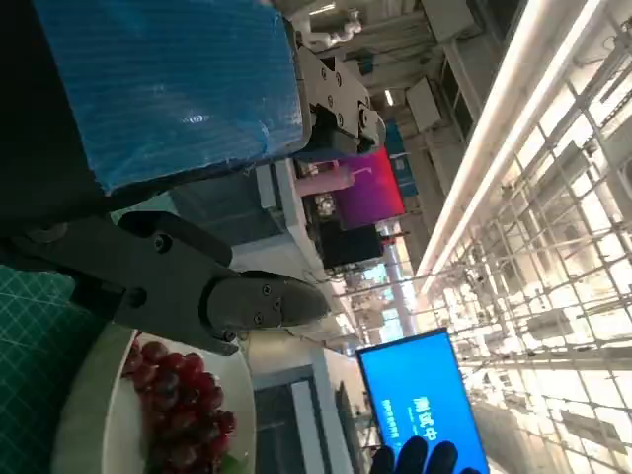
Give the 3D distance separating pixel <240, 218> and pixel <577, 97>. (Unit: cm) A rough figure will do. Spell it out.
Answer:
Two hundred sixty-nine centimetres
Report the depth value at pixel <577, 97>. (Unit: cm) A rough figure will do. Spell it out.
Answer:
Two hundred eighty-seven centimetres
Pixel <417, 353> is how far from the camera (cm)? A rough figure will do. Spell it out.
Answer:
One hundred forty centimetres
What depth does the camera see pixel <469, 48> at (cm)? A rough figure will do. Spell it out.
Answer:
Three hundred seventy-eight centimetres
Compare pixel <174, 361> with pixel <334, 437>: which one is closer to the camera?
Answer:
Pixel <174, 361>
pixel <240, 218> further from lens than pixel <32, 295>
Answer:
Yes
